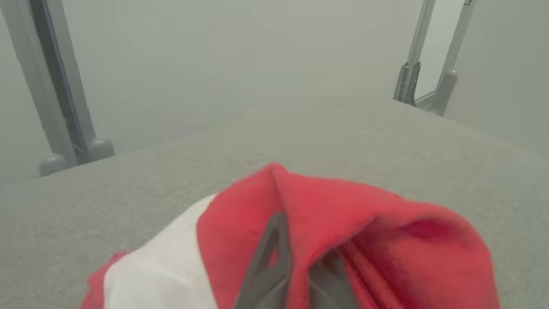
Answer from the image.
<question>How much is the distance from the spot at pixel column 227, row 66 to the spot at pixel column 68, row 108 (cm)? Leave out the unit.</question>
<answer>28.6</answer>
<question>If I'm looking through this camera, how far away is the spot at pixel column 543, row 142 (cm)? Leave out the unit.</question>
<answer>87.8</answer>
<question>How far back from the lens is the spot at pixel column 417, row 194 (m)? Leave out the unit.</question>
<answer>0.286</answer>
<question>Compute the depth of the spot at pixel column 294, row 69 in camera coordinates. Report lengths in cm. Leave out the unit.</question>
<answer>83.3</answer>
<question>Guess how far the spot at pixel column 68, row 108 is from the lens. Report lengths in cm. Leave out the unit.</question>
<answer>56.6</answer>
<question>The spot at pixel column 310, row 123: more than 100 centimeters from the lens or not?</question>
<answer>nope</answer>
